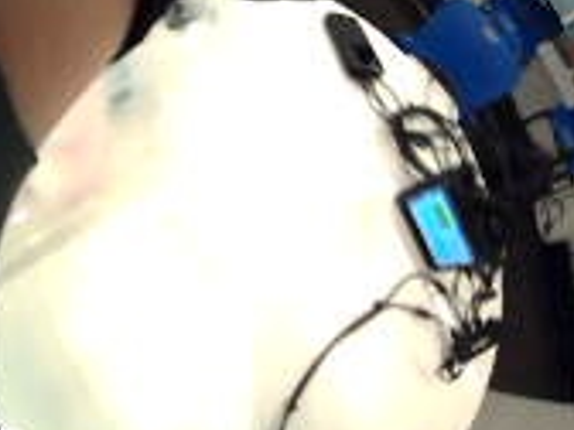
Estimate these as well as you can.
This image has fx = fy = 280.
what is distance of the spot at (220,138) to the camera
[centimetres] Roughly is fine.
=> That's 29 centimetres.
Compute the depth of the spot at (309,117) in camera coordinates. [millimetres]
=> That's 325 millimetres.
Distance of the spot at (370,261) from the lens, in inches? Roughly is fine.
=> I'd estimate 12 inches.
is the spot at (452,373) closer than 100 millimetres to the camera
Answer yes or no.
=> no
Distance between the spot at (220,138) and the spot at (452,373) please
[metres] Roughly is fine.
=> About 0.43 metres apart.
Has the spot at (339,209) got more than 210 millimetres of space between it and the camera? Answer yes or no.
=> yes
